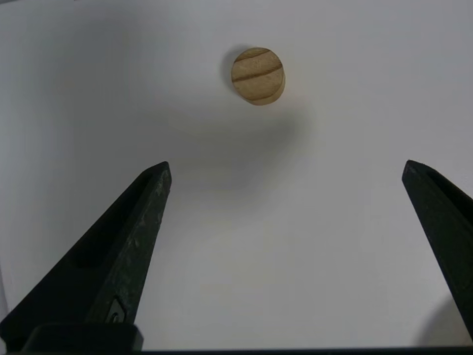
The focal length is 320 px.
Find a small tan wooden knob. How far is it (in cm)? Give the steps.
Location: (257, 73)
Endpoints: (245, 50), (271, 102)
Apparent span = √((271 - 245)² + (102 - 50)²) = 58 px
Real span ≈ 3.5 cm
Distance from the camera = focal length · real span / apparent span = 320 · 3.5 / 58 = 19.3 cm
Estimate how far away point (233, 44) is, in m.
0.215
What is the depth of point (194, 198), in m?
0.226
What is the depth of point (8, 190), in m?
0.247
